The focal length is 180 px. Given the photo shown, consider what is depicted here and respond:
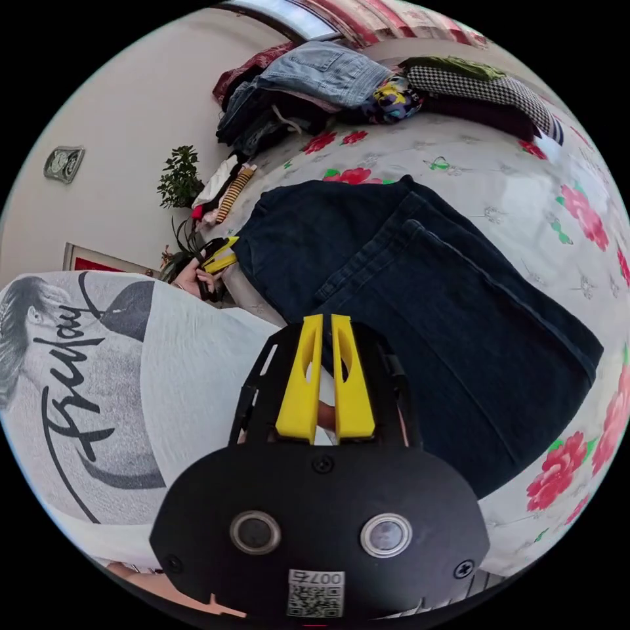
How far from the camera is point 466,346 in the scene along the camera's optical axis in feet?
0.593

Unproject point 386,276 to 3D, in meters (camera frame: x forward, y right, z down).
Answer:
(0.249, 0.101, -0.063)

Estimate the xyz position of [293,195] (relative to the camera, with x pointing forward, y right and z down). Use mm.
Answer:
(366, -52, -289)

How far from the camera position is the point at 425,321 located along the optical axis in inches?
8.37

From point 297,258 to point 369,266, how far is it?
13.1 cm

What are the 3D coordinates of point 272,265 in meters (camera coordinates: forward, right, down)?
(0.336, -0.083, -0.105)

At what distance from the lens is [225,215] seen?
788 mm

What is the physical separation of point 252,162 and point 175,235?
103.1 centimetres

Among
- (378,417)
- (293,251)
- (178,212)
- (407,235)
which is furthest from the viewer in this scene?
(178,212)

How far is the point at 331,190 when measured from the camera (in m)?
0.311

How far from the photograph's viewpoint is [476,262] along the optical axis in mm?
180

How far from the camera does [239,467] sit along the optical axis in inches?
1.67

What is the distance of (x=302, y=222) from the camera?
0.338 m

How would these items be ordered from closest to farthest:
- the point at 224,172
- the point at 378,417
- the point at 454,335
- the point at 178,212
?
the point at 378,417, the point at 454,335, the point at 224,172, the point at 178,212

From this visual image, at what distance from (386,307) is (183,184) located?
143.3cm

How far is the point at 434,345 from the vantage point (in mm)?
202

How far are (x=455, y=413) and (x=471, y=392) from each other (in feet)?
0.104

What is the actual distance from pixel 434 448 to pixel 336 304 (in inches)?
9.46

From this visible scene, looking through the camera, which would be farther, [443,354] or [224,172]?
[224,172]

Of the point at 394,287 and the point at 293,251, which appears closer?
the point at 394,287

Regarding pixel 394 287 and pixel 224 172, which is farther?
pixel 224 172

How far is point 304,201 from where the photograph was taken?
0.347m

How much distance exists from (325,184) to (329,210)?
0.261 feet
